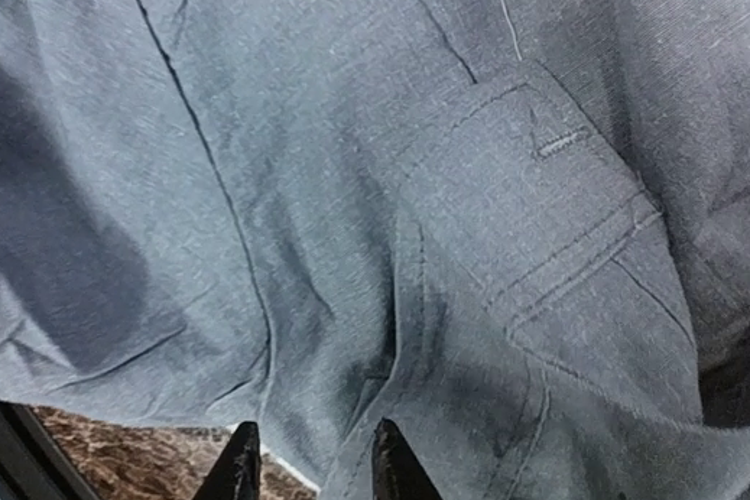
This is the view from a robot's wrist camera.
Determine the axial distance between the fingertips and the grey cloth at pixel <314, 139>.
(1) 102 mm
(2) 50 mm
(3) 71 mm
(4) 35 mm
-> (2) 50 mm
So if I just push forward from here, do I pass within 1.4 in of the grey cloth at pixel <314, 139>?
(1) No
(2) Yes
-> (1) No
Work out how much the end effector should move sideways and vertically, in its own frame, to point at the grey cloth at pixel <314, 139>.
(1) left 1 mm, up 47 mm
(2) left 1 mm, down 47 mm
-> (1) left 1 mm, up 47 mm
